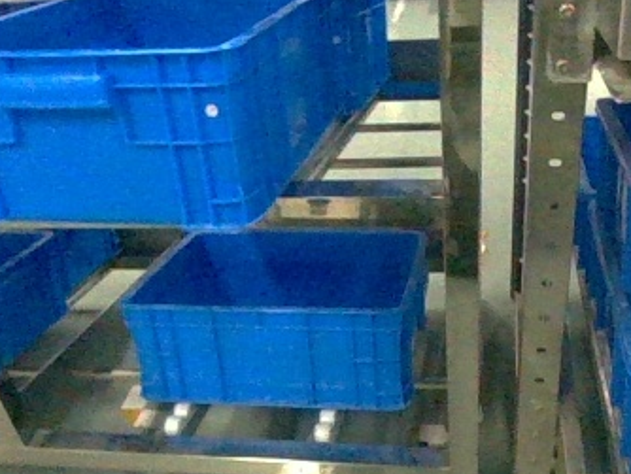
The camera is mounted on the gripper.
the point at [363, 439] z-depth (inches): 50.8
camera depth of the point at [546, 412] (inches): 36.2
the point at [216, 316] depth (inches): 42.4
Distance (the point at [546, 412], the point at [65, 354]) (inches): 30.2
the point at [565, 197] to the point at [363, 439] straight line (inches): 26.7
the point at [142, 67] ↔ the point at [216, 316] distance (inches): 19.5
